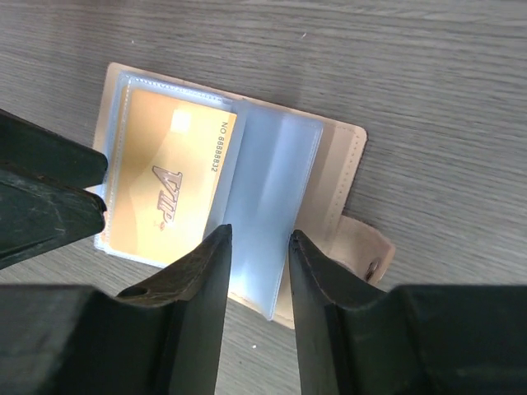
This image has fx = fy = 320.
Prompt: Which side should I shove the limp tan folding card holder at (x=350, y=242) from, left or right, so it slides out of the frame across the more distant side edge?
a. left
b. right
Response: b

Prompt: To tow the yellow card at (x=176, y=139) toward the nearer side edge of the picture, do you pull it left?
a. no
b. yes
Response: b

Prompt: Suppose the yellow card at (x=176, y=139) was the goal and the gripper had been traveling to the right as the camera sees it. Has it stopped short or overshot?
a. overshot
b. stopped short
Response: a

